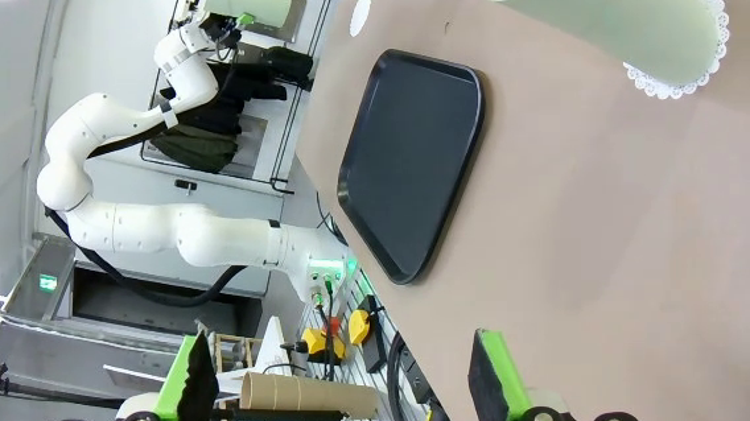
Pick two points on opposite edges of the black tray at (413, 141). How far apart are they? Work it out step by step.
Physical size: about 26.5 cm
Edges: (375, 257), (439, 61)
Size in the image = sqrt((439 - 375)^2 + (257 - 61)^2) = 206 px
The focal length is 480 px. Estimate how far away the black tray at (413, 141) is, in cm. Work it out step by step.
Depth = focal length * physical size / size in the image = 480 * 26.5 / 206 = 61.7 cm
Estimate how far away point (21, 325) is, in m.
3.198
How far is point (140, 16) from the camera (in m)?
3.746
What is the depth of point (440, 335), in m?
0.477
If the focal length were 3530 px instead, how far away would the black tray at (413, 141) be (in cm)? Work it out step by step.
Depth = focal length * physical size / size in the image = 3530 * 26.5 / 206 = 454.1 cm
